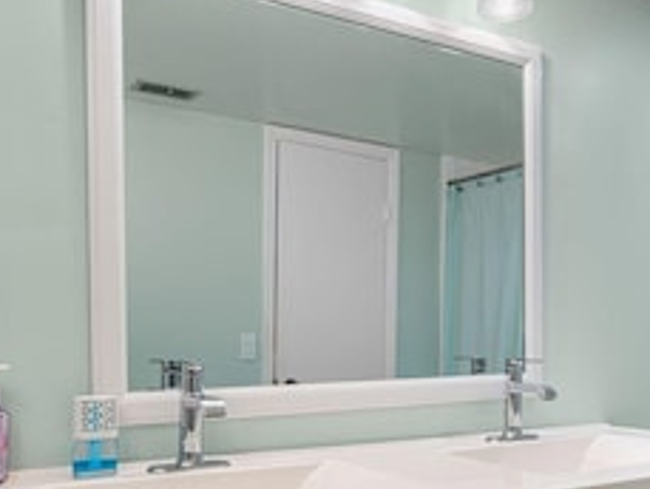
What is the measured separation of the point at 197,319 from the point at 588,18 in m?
1.36

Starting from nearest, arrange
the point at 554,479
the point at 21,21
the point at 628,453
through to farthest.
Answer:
the point at 554,479, the point at 21,21, the point at 628,453

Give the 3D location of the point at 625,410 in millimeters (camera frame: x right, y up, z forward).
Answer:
(861, -475, 1946)

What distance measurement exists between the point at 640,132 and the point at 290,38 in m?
1.09

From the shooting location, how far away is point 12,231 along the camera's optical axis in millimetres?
1280

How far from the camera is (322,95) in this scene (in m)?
1.63

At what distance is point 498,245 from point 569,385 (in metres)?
0.43

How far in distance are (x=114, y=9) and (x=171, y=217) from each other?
1.22 ft

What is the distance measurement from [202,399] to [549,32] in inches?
52.0

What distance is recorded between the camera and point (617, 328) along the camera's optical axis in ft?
6.42

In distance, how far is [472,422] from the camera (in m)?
1.71

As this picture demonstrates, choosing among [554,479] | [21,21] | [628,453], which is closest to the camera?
[554,479]

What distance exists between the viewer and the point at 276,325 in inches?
59.3

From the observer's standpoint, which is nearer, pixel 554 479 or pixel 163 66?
pixel 554 479

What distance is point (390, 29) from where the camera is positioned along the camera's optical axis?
1707 millimetres

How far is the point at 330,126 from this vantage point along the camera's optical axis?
163 centimetres

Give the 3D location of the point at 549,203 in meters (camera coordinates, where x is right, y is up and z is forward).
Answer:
(0.59, 0.10, 1.88)

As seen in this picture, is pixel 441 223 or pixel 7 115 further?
pixel 441 223

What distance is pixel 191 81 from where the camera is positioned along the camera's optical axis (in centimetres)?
148

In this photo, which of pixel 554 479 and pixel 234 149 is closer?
pixel 554 479

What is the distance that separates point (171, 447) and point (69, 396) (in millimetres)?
207

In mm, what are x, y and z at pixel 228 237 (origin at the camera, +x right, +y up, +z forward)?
(-184, 4, 1478)

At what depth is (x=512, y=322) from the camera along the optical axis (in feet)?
5.85
